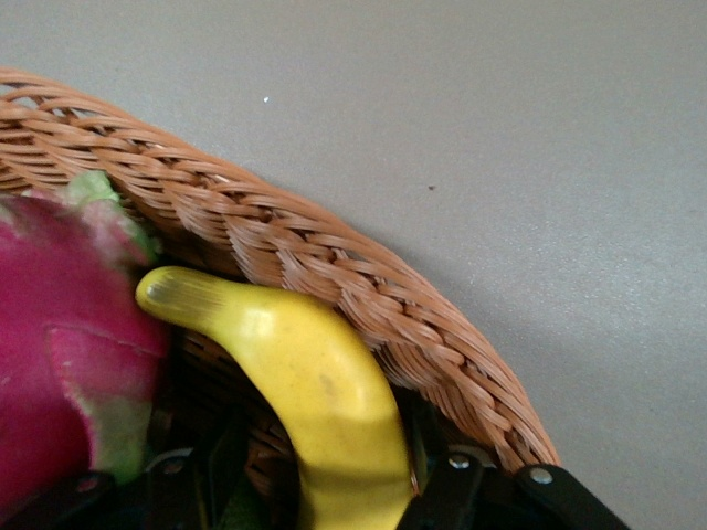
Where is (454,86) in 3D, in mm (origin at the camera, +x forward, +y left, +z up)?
(183, -42, 78)

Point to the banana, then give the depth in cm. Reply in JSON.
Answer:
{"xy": [320, 388], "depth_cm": 12.5}

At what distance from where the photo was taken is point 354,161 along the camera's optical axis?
0.188 meters

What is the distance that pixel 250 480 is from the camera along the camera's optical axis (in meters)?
0.157

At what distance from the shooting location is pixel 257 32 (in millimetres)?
193

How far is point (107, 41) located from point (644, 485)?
0.309m

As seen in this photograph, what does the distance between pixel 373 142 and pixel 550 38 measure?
0.282 feet

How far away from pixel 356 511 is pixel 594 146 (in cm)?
16.7

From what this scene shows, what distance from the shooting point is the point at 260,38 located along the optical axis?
193 mm

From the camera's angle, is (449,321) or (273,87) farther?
(273,87)

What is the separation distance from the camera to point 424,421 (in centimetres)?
13.8

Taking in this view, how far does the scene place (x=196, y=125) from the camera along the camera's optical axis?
0.644 feet

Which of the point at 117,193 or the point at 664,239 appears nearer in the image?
the point at 117,193

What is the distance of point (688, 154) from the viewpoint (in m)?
0.173

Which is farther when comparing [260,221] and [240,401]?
[240,401]

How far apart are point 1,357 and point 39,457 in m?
0.026

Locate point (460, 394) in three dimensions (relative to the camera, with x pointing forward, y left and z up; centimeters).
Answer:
(12.7, -3.1, -3.8)

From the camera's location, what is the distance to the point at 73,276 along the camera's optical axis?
0.387ft
